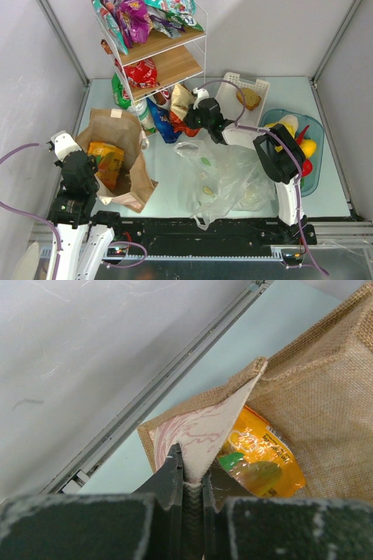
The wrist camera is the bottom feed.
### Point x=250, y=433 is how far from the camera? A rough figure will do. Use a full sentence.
The camera is separated from point x=250, y=433 by 0.30 m.

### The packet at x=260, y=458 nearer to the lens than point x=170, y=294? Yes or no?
yes

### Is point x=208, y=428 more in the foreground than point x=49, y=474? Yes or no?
yes

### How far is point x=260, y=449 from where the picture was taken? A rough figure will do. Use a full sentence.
The photo places point x=260, y=449 at a depth of 0.30 m.

